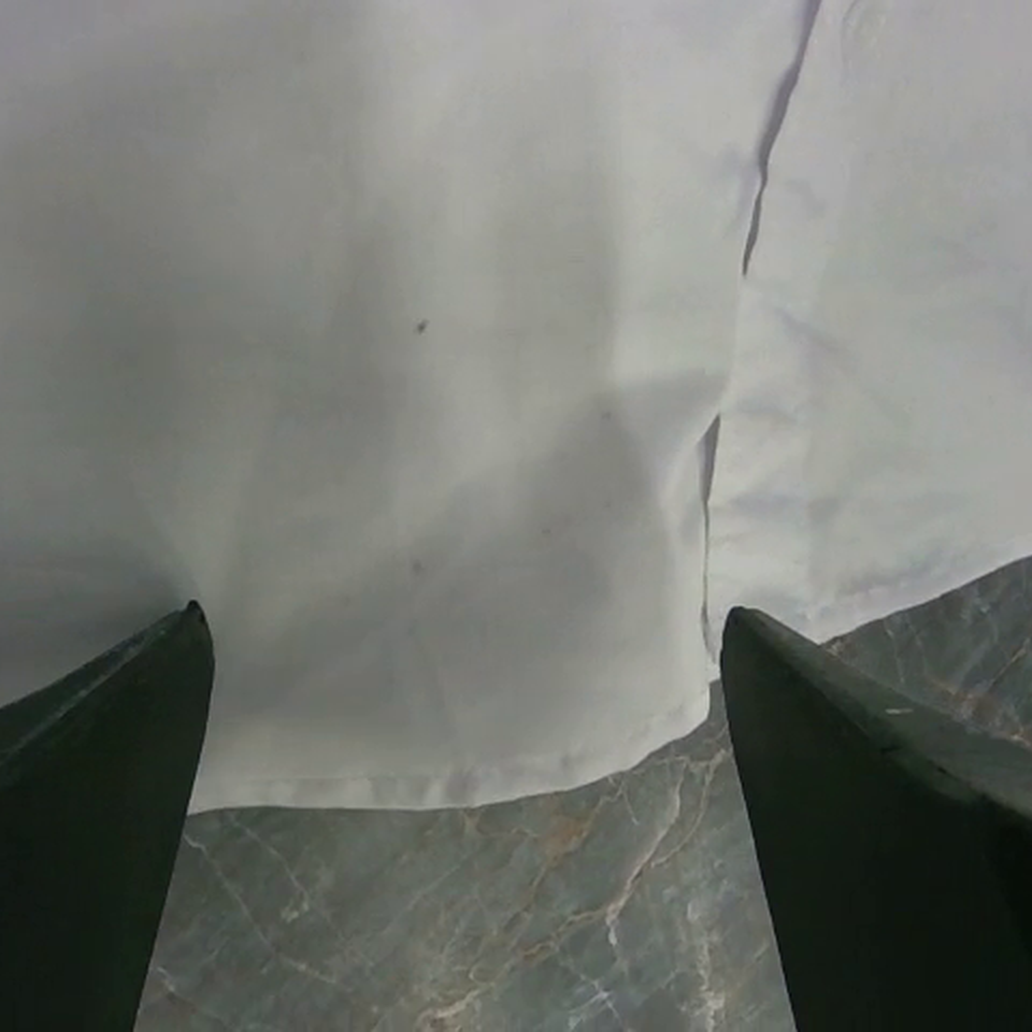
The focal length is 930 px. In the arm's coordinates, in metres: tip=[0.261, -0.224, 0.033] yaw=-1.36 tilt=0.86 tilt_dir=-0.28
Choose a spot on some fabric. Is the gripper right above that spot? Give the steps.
Fabric: pixel (99, 310)
Spot straight below the gripper: (408, 606)
Error right in the image ≈ -0.049 m
Error up in the image ≈ 0.051 m
Image right, in the arm's axes = (cos(yaw), sin(yaw)) = (cos(-1.36), sin(-1.36)) = (0.209, -0.978)
Image up, in the arm's axes = (-sin(yaw), cos(yaw)) = (0.978, 0.209)
Move = error right * image right + error up * image up = -0.049 * (0.209, -0.978) + 0.051 * (0.978, 0.209) = (0.040, 0.059) m
Goal = tip + move = (0.261, -0.224) + (0.040, 0.059) = (0.301, -0.165) m
Length of the move = sqrt(0.040^2 + 0.059^2) = 0.071 m
Lined up (within 0.02 m)? 0.071 >= 0.02, so no
